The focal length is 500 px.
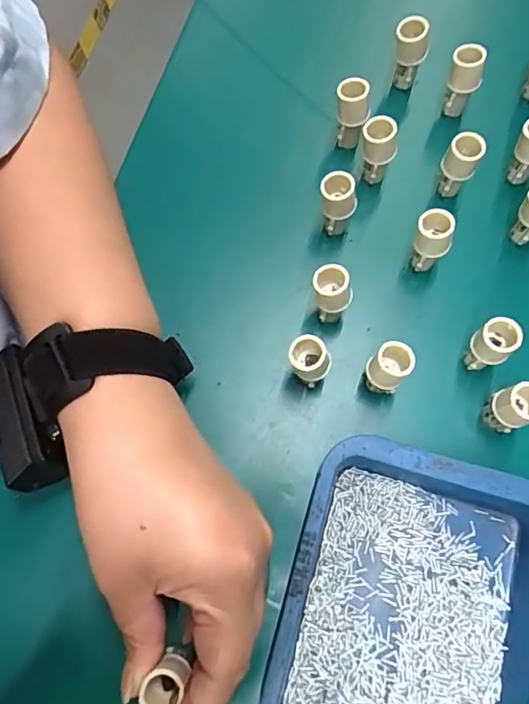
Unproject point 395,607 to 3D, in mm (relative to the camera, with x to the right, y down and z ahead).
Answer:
(65, 127, 246)

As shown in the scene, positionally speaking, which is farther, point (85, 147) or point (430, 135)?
point (430, 135)

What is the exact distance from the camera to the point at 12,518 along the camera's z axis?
10.92 inches

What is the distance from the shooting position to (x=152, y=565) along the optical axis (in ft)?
0.643

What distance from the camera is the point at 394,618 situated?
245 mm

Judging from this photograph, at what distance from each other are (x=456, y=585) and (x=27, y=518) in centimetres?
22.9

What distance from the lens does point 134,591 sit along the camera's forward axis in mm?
206

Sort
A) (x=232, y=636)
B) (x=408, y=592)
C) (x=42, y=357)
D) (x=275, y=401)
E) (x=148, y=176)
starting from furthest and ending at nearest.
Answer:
(x=148, y=176), (x=275, y=401), (x=408, y=592), (x=42, y=357), (x=232, y=636)

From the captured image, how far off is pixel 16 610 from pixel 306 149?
12.98 inches

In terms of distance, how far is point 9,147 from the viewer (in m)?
0.232

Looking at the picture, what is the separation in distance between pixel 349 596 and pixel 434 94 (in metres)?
0.310

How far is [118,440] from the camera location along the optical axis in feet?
0.691

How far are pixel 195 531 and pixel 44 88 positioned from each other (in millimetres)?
218

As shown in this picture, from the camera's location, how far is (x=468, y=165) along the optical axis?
0.924 feet

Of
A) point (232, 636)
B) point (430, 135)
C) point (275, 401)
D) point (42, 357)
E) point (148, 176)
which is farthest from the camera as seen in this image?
point (148, 176)

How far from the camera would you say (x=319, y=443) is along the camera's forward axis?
0.904ft

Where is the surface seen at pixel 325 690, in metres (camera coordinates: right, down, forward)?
(0.028, 0.158, 0.232)

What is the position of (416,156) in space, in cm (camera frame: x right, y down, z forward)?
(11.1, -14.2, 36.3)

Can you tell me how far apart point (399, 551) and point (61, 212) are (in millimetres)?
235

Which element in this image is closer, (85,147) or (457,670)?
(457,670)

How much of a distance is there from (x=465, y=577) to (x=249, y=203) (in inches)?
12.75

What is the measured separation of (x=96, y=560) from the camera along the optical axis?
0.206 metres

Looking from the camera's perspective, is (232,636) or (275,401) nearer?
(232,636)
